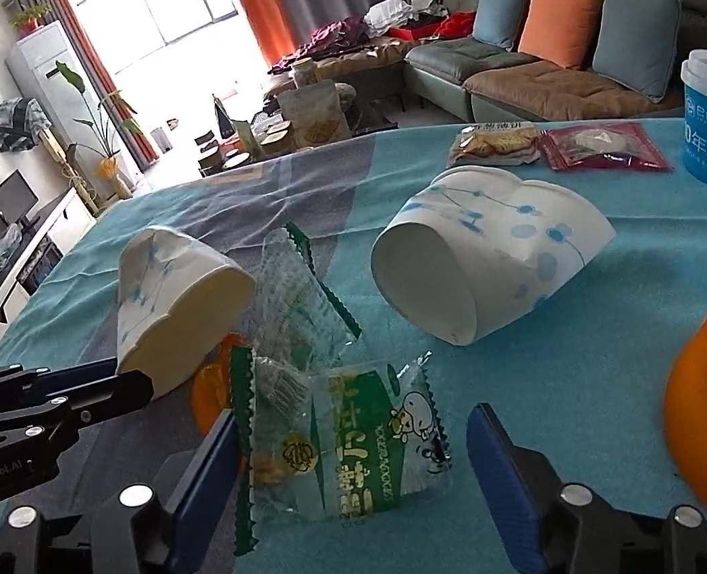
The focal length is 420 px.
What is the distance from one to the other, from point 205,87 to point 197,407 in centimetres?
415.8

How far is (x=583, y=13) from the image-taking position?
1.11 metres

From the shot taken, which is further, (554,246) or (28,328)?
(28,328)

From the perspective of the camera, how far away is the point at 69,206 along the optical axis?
2.32 m

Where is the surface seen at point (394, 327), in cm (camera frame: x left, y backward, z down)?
(-1.7, -17.5, 1.7)

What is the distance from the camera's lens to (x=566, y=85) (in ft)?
3.65

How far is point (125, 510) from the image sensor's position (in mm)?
61

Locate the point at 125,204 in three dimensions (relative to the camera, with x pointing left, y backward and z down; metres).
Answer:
(0.264, -0.424, -0.100)

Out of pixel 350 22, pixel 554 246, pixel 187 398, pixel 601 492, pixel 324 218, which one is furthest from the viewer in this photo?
pixel 350 22

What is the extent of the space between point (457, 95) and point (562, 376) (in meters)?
1.73

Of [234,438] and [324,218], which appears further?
[324,218]

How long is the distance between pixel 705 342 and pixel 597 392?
44 millimetres

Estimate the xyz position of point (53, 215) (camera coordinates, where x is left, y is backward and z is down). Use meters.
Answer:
(1.892, -2.093, -0.484)

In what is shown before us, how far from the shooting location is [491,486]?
0.09m

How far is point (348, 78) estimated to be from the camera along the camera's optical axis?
2073 mm

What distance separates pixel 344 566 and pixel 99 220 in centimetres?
45.9

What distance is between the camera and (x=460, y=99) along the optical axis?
5.184 ft

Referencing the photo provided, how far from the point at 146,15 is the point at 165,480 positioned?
424.5 cm

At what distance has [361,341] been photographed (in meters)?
0.17

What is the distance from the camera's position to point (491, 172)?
181 millimetres

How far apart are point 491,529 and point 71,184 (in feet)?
11.15

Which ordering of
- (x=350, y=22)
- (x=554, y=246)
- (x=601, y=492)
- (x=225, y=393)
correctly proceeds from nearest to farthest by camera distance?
(x=601, y=492)
(x=554, y=246)
(x=225, y=393)
(x=350, y=22)

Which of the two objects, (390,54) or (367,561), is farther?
(390,54)
